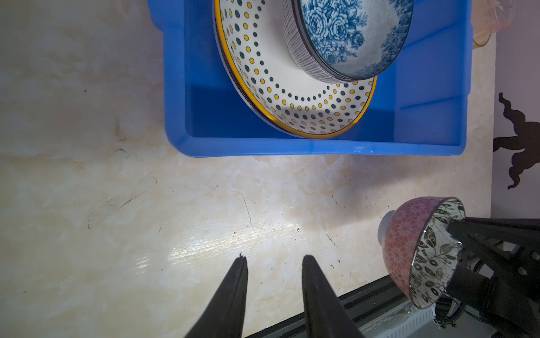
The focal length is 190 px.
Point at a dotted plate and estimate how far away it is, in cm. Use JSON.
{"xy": [315, 109], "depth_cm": 23.1}
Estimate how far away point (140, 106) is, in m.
0.191
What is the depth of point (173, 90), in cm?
11.7
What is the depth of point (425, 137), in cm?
29.4
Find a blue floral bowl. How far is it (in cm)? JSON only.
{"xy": [346, 37], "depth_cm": 20.3}
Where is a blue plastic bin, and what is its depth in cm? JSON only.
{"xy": [413, 121], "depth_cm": 31.0}
